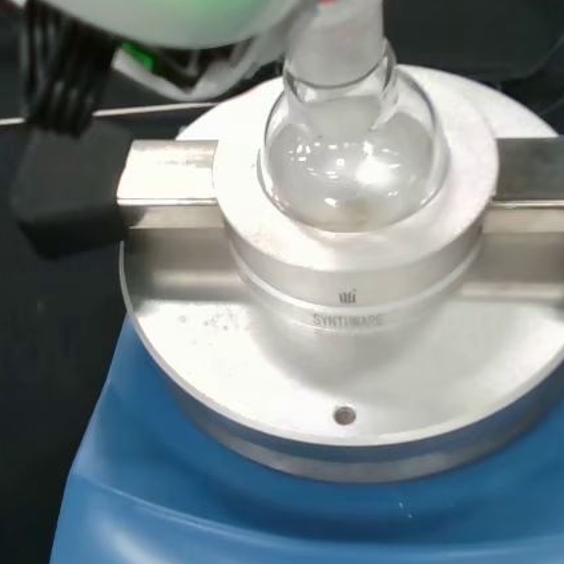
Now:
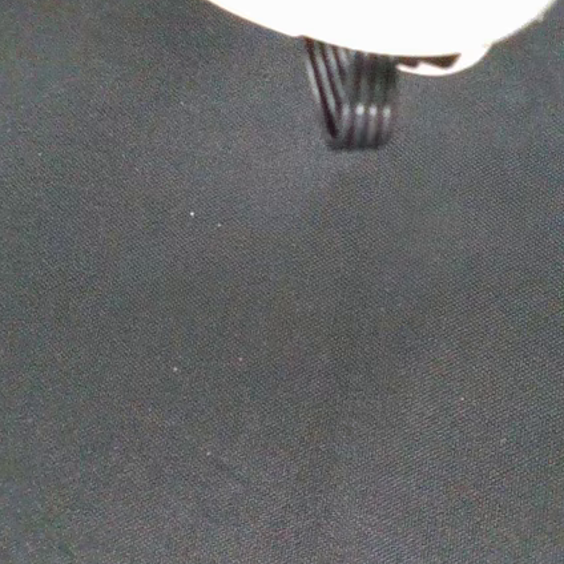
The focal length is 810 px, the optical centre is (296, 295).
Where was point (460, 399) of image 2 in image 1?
out of view
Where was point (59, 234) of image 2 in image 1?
out of view
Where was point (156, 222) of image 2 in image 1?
out of view
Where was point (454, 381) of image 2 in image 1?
out of view
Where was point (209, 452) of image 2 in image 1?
out of view
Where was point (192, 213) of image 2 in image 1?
out of view
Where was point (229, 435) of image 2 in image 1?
out of view
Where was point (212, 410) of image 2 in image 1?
out of view
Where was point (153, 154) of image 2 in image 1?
out of view
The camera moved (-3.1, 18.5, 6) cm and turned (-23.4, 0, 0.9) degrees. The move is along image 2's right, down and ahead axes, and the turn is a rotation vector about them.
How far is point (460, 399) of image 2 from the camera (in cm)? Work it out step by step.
Same point in image 1: out of view, so can't triangulate
Depth by eye ≈ 18.8 cm
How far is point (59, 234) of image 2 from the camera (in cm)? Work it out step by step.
Same point in image 1: out of view, so can't triangulate
Depth by eye ≈ 20.1 cm
